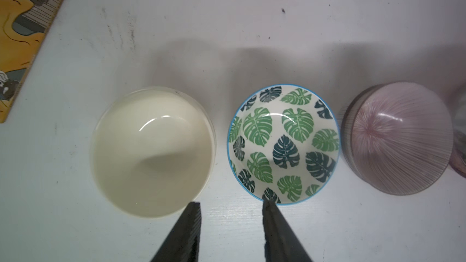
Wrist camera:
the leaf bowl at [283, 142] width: 4.9 inches
